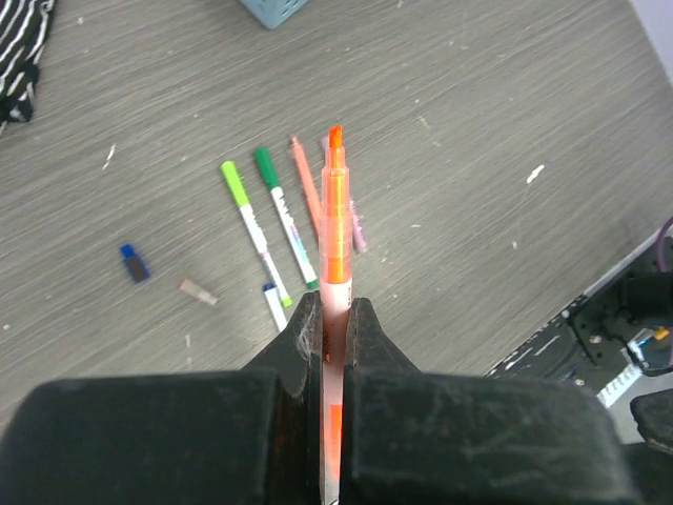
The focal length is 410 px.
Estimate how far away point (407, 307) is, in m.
0.421
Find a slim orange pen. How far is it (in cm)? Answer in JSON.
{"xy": [306, 188], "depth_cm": 39.4}
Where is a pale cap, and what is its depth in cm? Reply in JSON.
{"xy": [197, 294], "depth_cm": 36.1}
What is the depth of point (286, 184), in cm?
39.6
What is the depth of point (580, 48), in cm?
52.0
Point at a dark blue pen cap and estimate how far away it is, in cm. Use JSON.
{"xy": [133, 264], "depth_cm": 34.3}
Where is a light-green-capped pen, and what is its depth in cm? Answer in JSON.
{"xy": [253, 235], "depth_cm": 37.5}
